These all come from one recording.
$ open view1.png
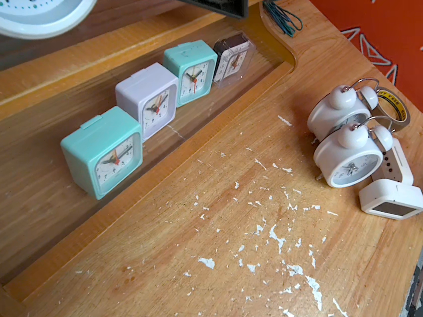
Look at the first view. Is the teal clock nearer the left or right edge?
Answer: left
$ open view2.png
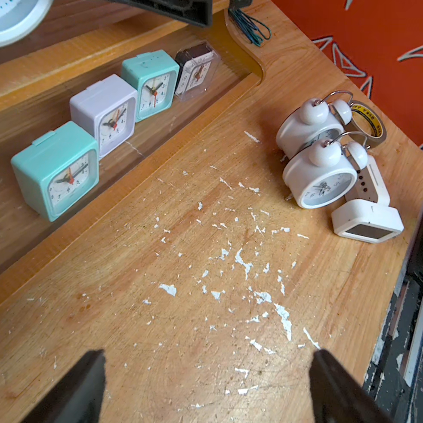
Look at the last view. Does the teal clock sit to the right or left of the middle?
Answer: left
